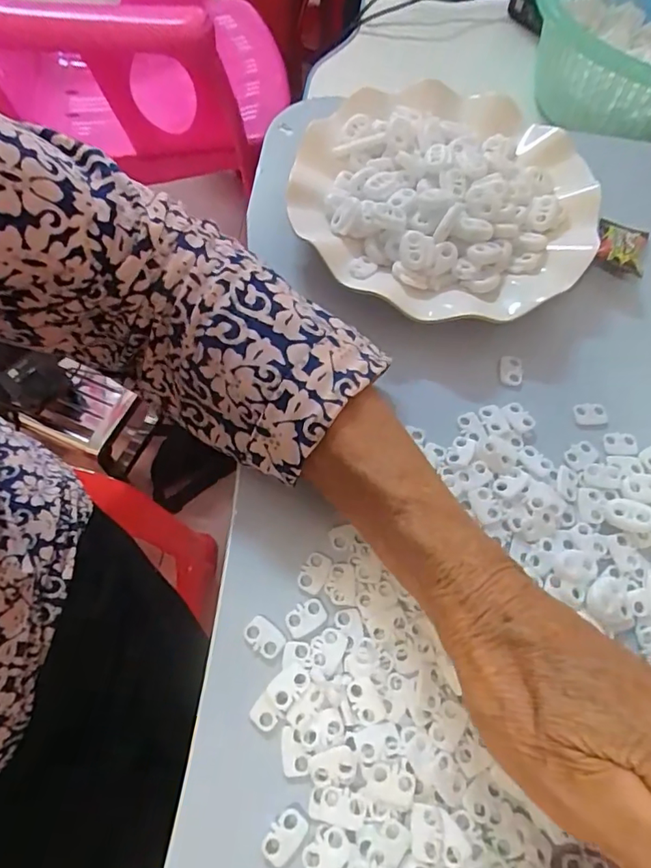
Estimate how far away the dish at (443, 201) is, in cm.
33.1
